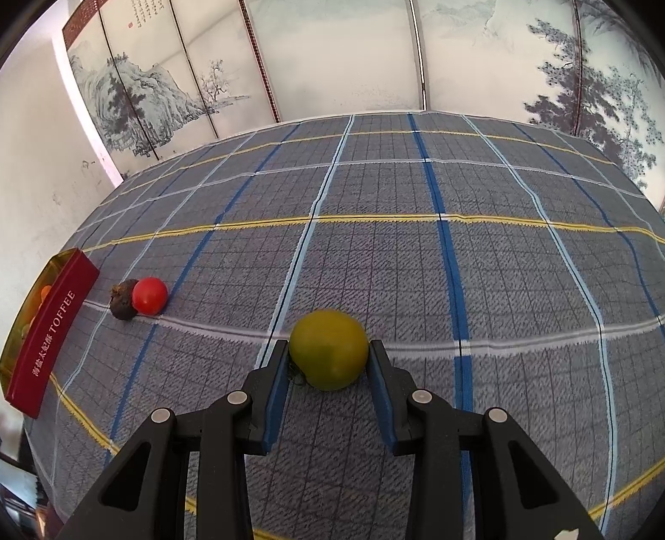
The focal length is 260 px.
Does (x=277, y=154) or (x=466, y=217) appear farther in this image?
(x=277, y=154)

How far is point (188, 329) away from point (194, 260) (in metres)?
0.075

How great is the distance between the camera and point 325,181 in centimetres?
25.7

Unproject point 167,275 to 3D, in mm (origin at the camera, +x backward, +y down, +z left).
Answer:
(-206, 4, 150)

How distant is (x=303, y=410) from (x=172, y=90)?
1.453 meters

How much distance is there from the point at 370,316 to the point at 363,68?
0.789m

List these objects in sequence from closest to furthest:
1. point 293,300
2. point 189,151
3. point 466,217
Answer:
point 293,300
point 466,217
point 189,151

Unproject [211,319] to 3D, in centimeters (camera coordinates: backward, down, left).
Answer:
(-16.2, 3.3, 8.2)

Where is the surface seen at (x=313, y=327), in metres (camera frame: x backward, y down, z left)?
(-0.113, 0.025, 0.008)

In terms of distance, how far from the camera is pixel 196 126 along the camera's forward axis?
1043 millimetres

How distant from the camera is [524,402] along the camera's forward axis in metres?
0.089

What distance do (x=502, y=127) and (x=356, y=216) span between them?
358 mm

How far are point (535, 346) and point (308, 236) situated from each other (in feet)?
0.565

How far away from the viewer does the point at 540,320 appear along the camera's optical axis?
0.116m

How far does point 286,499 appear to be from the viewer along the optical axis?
0.082 meters

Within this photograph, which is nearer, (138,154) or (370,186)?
(370,186)

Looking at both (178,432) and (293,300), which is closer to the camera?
(178,432)

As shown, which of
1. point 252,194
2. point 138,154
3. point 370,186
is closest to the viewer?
point 370,186

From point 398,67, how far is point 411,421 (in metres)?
0.843

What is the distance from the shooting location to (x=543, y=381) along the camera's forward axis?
3.62 inches

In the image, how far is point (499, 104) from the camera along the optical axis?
0.526m

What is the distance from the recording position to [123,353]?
6.02 inches

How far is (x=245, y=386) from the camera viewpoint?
0.277ft
